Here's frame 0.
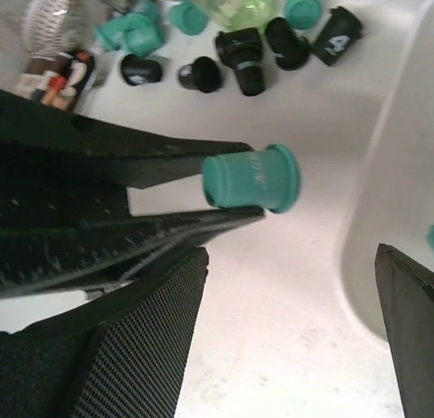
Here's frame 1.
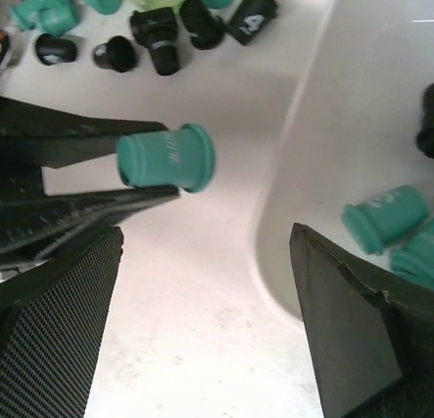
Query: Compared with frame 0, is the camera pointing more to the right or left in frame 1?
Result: right
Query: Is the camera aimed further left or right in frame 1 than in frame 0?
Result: right
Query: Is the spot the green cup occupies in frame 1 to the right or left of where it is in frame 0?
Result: left
